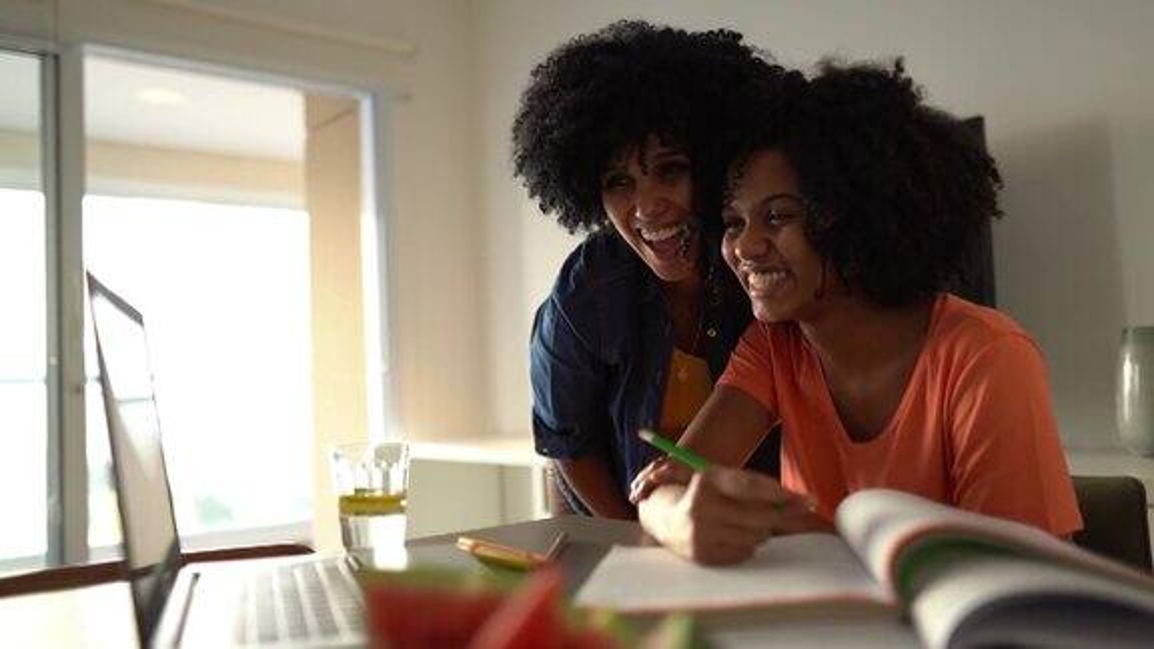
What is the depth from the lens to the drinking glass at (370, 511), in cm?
94.5
